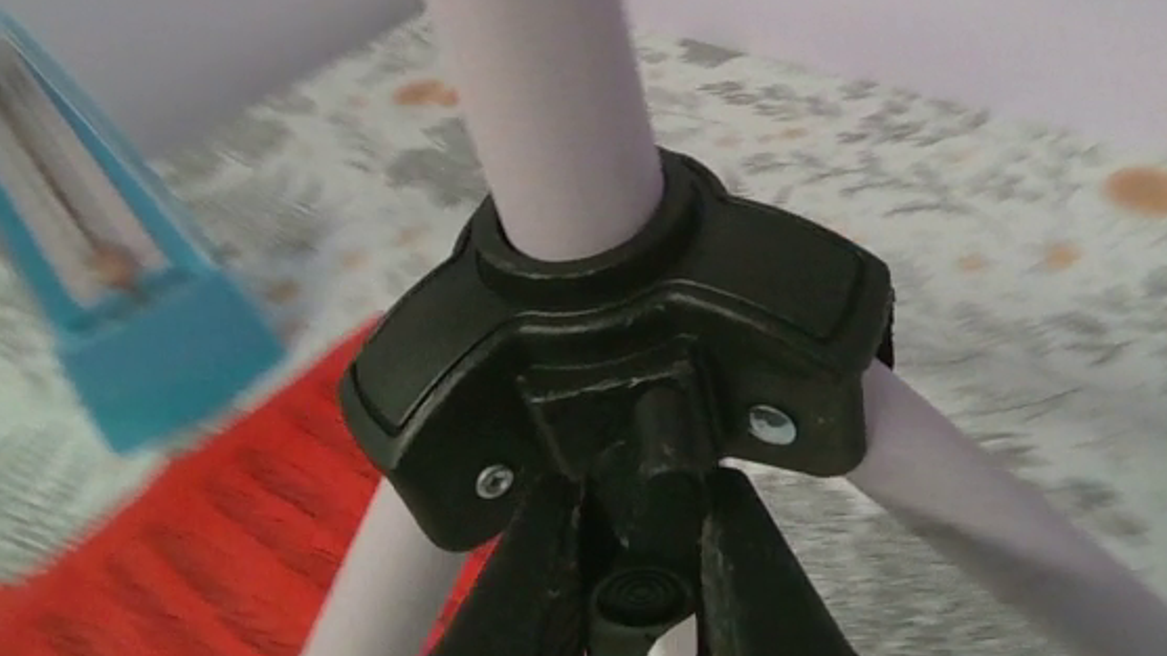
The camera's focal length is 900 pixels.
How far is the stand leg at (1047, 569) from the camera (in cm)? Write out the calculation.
Actual span ≈ 1.1 cm
Edge pixels: (1017, 607), (1079, 530)
Apparent span = √((1079 − 1017)² + (607 − 530)²) = 99 px
Distance from the camera = focal length × actual span / apparent span = 900 × 1.1 / 99 = 10.0 cm
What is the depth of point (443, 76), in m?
0.707
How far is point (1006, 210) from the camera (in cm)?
45.5
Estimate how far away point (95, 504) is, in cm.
41.8
